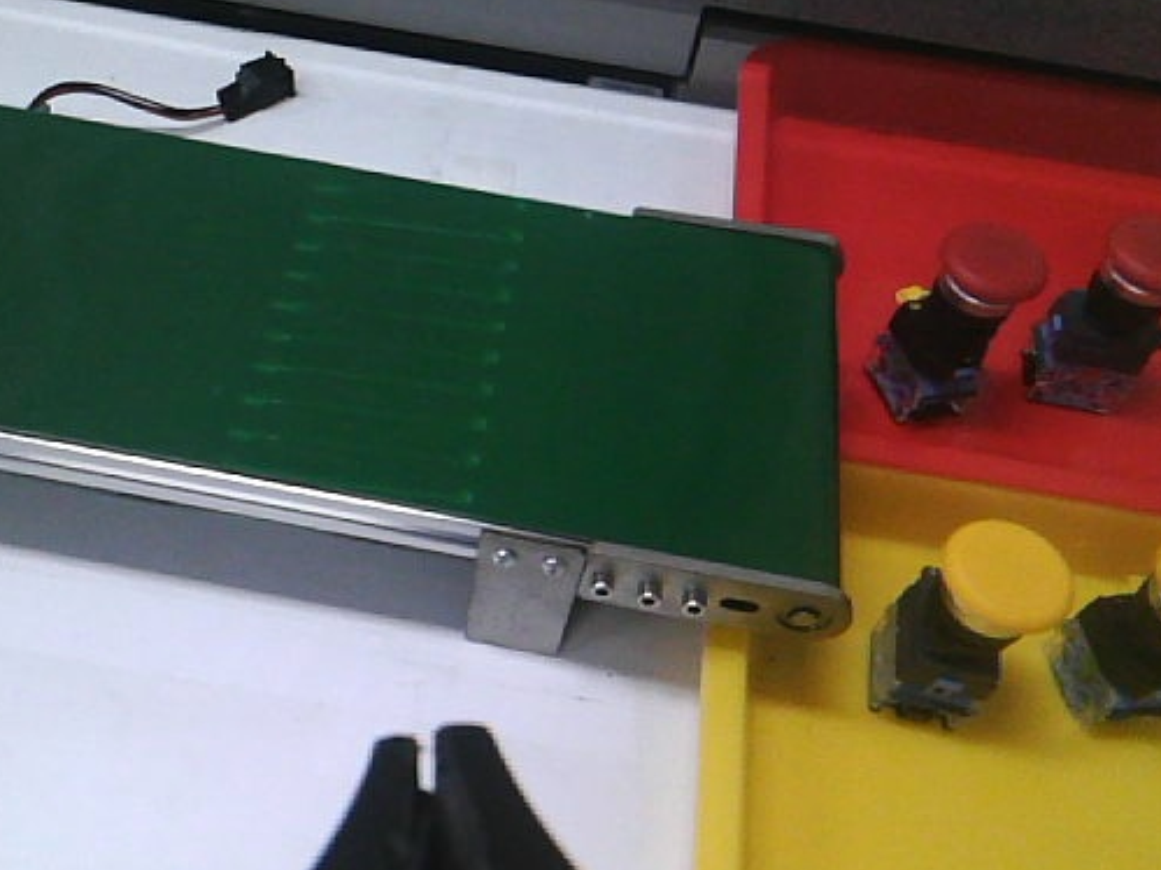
Input: Set the gripper width for the yellow button at [1006, 580]: how wide is it? (in mm)
Output: Width-wise, the yellow button at [1006, 580] comes in at 36 mm.
Input: What's the distance between the green conveyor belt at [506, 361] and the red button at [992, 261]? (in mm)
Output: distance from the green conveyor belt at [506, 361] to the red button at [992, 261] is roughly 180 mm
Input: What's the straight distance from the yellow button at [1006, 580] over to the red tray at [882, 150]? (in mm)
Output: Taking depth into account, the yellow button at [1006, 580] and the red tray at [882, 150] are 306 mm apart.
